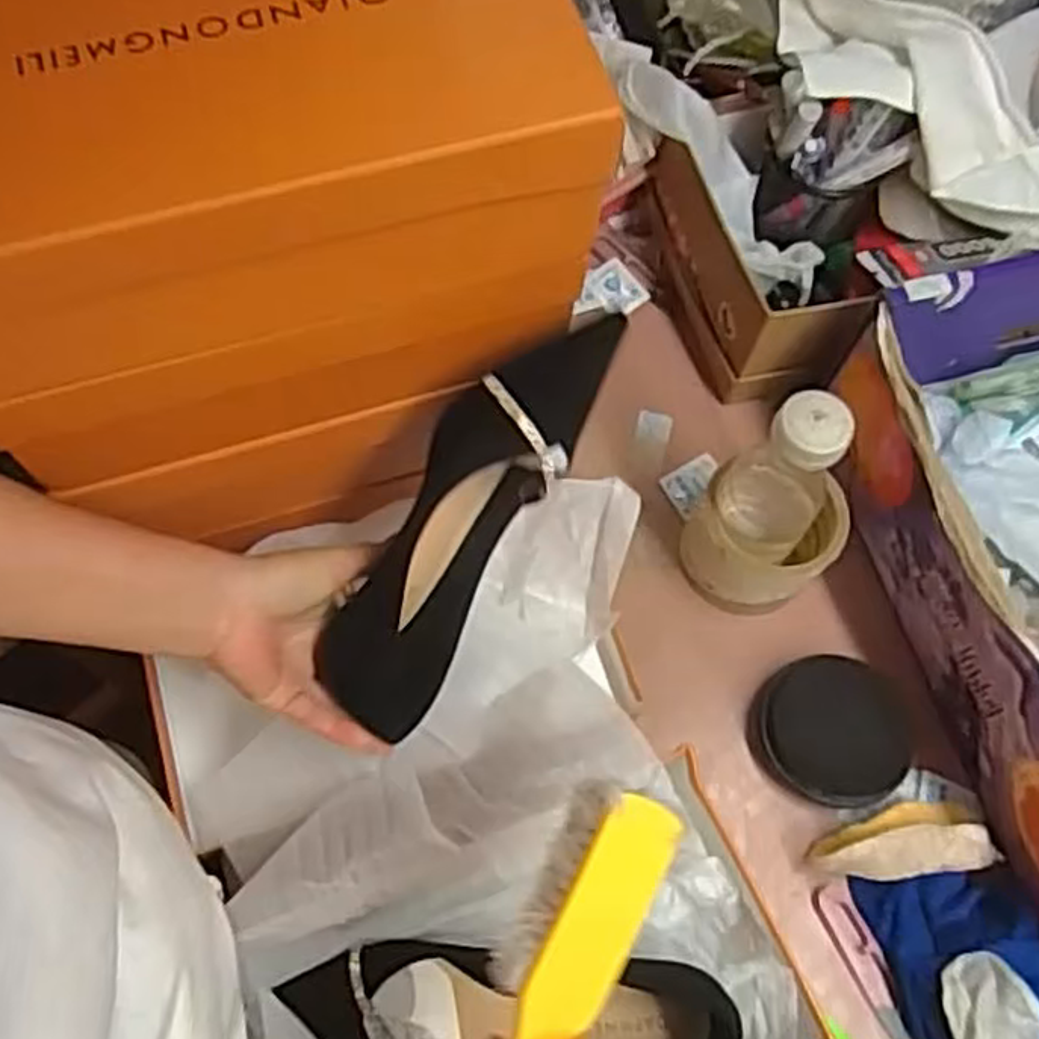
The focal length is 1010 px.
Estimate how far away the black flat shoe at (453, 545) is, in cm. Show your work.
Edges: (606, 313), (365, 731)
Actual span across the view ≈ 26.5 cm
Apparent span = √((606 - 365)² + (731 - 313)²) = 482 px
Distance = focal length · actual span / apparent span = 1010 · 26.5 / 482 = 55.5 cm
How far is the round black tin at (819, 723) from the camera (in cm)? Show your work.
Edges: (747, 732), (912, 732)
Actual span across the view ≈ 10.3 cm
Apparent span = 912 - 747 = 165 px
Distance = focal length · actual span / apparent span = 1010 · 10.3 / 165 = 63.0 cm
